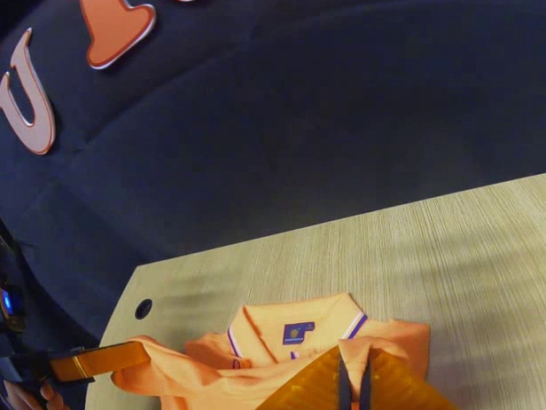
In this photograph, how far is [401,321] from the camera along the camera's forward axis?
0.230 m

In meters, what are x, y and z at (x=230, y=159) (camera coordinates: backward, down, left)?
(-0.350, -0.064, 0.055)

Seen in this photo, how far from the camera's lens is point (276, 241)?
0.452 meters

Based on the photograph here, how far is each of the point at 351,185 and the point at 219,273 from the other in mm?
274

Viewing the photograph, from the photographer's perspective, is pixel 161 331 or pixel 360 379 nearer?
pixel 360 379

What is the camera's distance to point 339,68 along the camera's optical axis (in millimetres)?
240

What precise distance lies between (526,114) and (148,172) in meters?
0.497

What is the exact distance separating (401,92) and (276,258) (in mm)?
305

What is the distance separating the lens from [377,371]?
0.098m

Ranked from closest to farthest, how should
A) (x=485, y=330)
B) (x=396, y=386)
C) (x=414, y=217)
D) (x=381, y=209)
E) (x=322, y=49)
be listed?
(x=396, y=386) < (x=485, y=330) < (x=322, y=49) < (x=414, y=217) < (x=381, y=209)

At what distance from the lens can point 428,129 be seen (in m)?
0.266

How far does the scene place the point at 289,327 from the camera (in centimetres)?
29.8

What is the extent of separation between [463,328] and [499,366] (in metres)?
0.055

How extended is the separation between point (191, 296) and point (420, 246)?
0.369 m

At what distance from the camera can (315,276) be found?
344 mm

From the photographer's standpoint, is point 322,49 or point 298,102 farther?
point 298,102

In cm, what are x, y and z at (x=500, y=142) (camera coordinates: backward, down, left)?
(-24.9, -9.4, -25.9)

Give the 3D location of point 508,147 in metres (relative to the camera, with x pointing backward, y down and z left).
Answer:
(-0.250, -0.089, -0.274)

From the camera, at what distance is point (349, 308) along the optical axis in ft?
0.894

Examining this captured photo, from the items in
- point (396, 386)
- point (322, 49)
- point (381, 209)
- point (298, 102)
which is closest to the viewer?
point (396, 386)

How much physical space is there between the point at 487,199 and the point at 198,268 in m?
0.497

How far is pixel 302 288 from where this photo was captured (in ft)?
1.107
